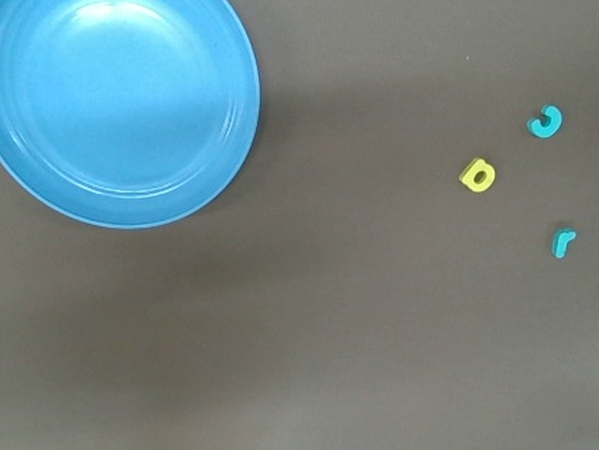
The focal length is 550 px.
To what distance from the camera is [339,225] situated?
0.469 meters

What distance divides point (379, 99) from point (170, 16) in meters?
0.166

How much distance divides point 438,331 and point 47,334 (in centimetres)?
36.1

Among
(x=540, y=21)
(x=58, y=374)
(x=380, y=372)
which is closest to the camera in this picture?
(x=540, y=21)

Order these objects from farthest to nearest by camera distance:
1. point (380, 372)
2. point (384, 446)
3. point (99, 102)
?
point (384, 446) > point (380, 372) > point (99, 102)

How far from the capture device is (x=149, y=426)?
516 mm

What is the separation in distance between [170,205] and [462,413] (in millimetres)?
378

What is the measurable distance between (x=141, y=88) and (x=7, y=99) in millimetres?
94

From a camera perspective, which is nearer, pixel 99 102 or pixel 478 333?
pixel 99 102

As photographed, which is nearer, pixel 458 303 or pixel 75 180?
pixel 75 180

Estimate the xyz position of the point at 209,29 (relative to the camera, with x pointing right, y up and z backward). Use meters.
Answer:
(-0.063, 0.136, -0.391)

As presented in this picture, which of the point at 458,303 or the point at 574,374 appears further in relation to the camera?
the point at 574,374

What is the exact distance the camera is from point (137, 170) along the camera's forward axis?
420 mm

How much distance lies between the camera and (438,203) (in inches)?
18.75

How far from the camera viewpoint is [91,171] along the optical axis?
41.4cm

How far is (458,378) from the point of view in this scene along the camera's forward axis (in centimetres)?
55.3

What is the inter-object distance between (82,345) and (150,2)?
0.291m

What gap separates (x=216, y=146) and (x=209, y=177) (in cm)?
2.4

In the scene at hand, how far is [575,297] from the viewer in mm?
538

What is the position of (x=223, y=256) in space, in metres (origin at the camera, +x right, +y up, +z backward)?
(-0.065, -0.027, -0.463)

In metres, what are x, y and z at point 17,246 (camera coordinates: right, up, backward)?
(-0.229, -0.018, -0.430)

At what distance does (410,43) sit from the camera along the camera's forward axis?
423 millimetres

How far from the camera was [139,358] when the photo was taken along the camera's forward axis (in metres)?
0.487
